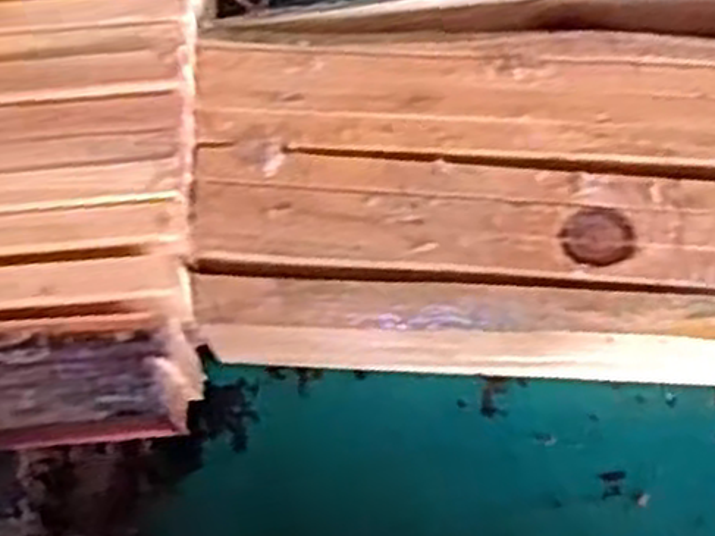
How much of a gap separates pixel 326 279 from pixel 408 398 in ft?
0.293

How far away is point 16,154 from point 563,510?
0.325 metres

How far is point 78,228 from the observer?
1.801ft

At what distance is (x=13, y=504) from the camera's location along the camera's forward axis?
0.585 meters

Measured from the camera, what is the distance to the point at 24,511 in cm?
58.7

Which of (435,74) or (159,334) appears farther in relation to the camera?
(435,74)

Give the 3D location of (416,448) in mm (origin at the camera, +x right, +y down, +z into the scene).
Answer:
(32, 96, 578)

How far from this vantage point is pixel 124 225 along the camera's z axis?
548 millimetres

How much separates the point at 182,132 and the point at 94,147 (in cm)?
4.3

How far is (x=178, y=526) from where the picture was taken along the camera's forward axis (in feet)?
1.883

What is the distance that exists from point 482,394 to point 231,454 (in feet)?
0.453

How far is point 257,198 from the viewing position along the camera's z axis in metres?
0.576

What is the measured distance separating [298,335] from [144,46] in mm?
169

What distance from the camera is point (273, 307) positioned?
56.2 cm

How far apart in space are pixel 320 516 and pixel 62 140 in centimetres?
22.7

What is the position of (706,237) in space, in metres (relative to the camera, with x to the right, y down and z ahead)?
(0.174, -0.016, 0.529)

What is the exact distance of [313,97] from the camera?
60.0cm

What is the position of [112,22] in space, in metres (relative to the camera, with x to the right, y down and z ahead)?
(-0.124, -0.126, 0.607)

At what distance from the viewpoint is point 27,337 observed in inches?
20.82
